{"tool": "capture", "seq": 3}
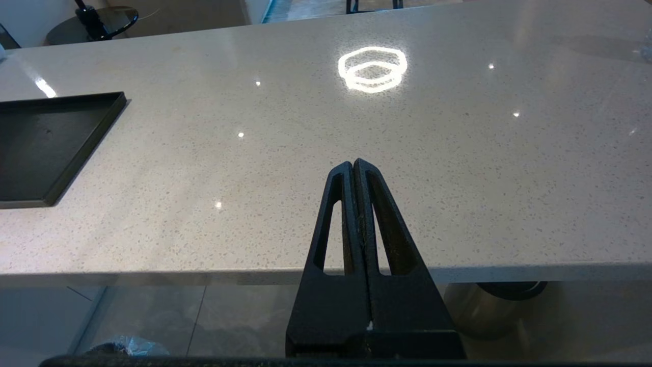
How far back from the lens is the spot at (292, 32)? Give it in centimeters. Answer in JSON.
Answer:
{"estimate_cm": 68.2}
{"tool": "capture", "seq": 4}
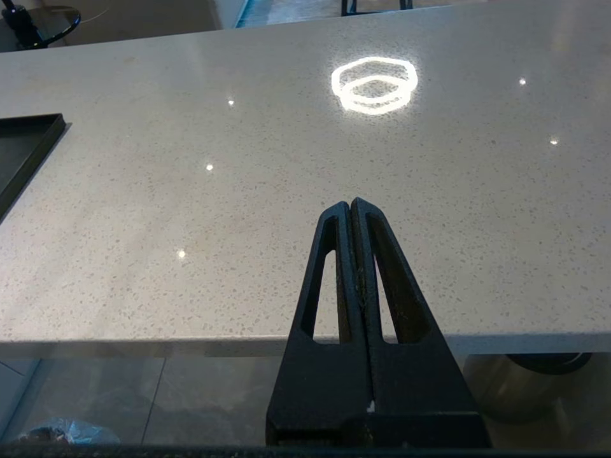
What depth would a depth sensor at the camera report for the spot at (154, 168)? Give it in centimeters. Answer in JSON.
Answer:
{"estimate_cm": 49.8}
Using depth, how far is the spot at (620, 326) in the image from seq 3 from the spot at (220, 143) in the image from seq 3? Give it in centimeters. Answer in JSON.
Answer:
{"estimate_cm": 85.5}
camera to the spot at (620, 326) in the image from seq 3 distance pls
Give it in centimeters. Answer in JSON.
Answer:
{"estimate_cm": 66.6}
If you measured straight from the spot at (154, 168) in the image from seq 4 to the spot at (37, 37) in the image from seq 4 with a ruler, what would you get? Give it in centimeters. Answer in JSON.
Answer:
{"estimate_cm": 144.3}
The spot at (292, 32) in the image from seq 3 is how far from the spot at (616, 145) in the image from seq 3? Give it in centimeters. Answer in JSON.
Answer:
{"estimate_cm": 58.0}
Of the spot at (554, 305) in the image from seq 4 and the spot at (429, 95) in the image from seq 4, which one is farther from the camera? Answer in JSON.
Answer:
{"estimate": "spot at (429, 95) in the image from seq 4"}
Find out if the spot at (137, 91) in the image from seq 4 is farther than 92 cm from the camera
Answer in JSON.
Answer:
{"estimate": false}
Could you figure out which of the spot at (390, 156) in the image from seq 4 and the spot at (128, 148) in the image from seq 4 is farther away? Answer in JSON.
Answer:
{"estimate": "spot at (128, 148) in the image from seq 4"}
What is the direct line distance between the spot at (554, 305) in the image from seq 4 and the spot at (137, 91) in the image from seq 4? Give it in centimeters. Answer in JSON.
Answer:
{"estimate_cm": 61.0}
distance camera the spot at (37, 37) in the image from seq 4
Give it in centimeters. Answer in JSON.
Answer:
{"estimate_cm": 152.1}
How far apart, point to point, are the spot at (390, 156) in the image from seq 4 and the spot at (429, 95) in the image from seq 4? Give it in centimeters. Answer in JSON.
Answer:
{"estimate_cm": 12.8}
